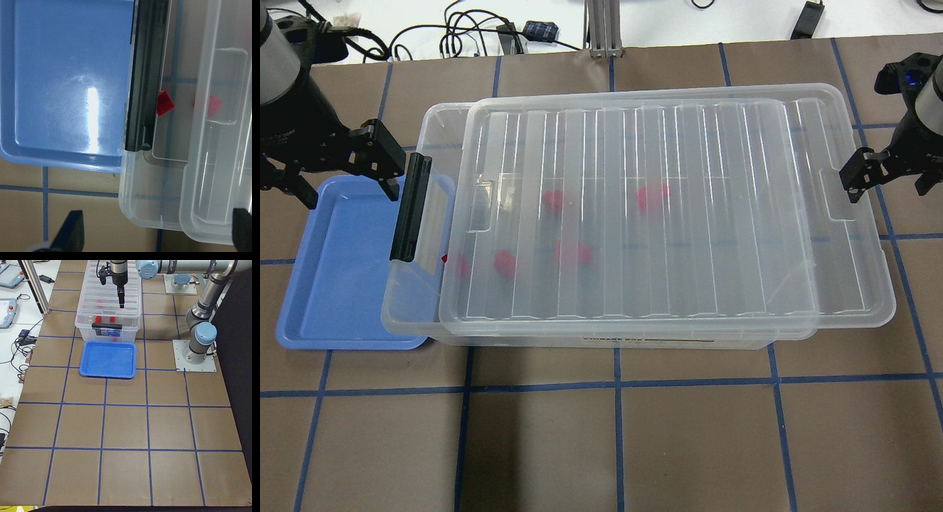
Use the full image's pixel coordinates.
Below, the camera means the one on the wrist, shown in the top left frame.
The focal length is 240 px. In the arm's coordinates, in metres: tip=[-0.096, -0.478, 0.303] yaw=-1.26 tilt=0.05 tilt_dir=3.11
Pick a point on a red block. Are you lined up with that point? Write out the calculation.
Red block: pixel (165, 103)
Where the gripper would land: (148, 131)
Gap right in the image: about 0.028 m
Gap up in the image: about 0.056 m
Image right, in the arm's axes = (cos(yaw), sin(yaw)) = (cos(-1.26), sin(-1.26)) = (0.306, -0.952)
Image up, in the arm's axes = (-sin(yaw), cos(yaw)) = (0.952, 0.306)
Move = gap right * image right + gap up * image up = 0.028 * (0.306, -0.952) + 0.056 * (0.952, 0.306) = (0.062, -0.010) m
Target = tip + move = (-0.096, -0.478) + (0.062, -0.010) = (-0.034, -0.488) m
Distance to move = sqrt(0.062^2 + (-0.010)^2) = 0.063 m
Lined up (within 0.02 m)? 0.063 >= 0.02, so no
